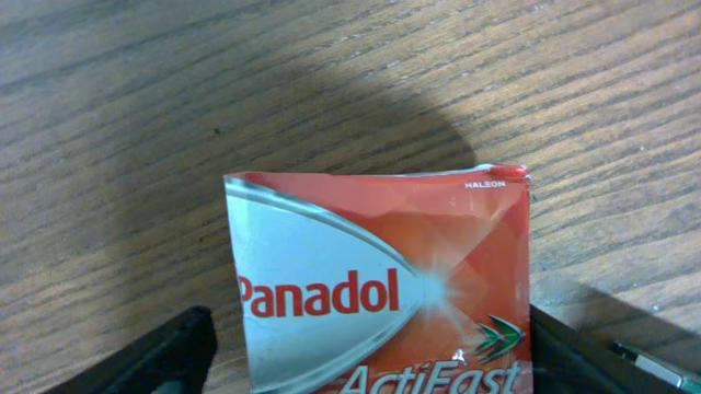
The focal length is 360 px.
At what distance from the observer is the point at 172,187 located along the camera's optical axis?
0.393 feet

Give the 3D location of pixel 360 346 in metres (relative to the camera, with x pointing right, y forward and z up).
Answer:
(0.002, 0.076, -0.032)

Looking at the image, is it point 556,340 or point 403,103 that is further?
point 403,103

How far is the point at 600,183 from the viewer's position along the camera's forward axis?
4.61 inches

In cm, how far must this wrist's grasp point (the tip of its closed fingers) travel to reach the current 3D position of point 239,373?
4.9

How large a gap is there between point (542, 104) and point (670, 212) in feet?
0.182

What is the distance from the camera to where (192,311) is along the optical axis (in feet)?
0.290

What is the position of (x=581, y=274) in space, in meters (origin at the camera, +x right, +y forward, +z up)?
(0.075, 0.116, -0.025)

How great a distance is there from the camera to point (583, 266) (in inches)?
4.59

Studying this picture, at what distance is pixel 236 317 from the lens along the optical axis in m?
0.116

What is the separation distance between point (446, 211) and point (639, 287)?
0.089m

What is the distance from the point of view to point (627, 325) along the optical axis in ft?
0.377

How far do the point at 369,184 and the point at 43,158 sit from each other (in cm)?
11.9

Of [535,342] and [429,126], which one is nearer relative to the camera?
[535,342]

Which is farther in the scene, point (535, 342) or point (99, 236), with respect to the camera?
point (99, 236)

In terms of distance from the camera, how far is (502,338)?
78 mm

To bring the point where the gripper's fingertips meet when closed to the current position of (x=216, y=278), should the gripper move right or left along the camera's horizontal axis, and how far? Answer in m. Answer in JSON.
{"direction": "left", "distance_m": 0.044}

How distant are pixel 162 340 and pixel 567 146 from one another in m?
0.128

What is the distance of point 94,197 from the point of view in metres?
0.120

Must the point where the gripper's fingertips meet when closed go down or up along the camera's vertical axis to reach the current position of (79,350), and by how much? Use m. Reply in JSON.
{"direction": "down", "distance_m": 0.018}

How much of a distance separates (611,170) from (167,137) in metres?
0.149

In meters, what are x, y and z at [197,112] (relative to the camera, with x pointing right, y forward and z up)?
(-0.052, 0.120, 0.029)

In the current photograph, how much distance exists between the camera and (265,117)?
119 mm

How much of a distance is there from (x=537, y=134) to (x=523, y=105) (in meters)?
0.011

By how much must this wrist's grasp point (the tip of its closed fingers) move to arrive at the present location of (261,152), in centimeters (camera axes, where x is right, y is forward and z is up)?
(-2.9, 2.2, 4.9)
